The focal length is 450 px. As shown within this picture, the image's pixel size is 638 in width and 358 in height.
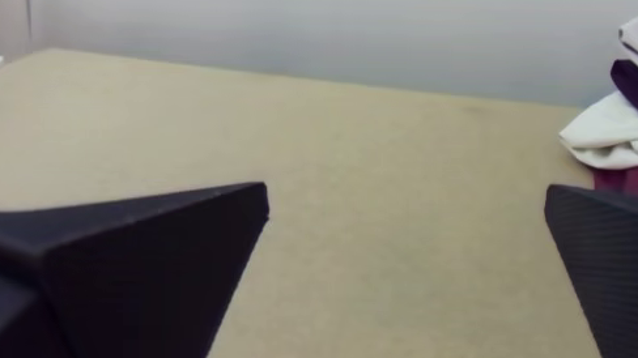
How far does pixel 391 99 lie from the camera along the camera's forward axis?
53.9 centimetres

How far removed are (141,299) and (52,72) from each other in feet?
2.61

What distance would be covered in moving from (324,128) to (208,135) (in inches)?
4.94

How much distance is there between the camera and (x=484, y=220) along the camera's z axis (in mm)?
322

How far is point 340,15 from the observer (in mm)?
678

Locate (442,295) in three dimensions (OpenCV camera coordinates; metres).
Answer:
(0.072, 0.074, 0.262)

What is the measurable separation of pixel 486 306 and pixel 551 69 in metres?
0.47

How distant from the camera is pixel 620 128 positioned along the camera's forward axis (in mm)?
316

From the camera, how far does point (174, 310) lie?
0.08 metres

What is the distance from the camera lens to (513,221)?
315 mm

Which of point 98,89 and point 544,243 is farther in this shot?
point 98,89

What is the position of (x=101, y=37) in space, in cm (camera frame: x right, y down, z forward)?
(-53.6, -30.2, 95.1)

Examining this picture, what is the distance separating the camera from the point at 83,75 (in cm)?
67.1

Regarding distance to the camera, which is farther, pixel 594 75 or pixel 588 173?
pixel 594 75

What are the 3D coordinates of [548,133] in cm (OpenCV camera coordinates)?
(24.2, -4.2, 43.2)

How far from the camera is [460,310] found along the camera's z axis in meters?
0.25

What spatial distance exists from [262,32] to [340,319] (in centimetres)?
61.2

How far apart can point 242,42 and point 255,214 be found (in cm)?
73.1

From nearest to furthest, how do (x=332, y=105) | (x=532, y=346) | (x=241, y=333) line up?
(x=532, y=346), (x=241, y=333), (x=332, y=105)

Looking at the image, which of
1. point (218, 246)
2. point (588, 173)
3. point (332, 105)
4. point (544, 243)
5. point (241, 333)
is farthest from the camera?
point (332, 105)

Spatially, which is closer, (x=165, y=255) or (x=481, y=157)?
(x=165, y=255)

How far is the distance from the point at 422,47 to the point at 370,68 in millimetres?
94

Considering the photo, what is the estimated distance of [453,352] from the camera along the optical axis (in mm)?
224
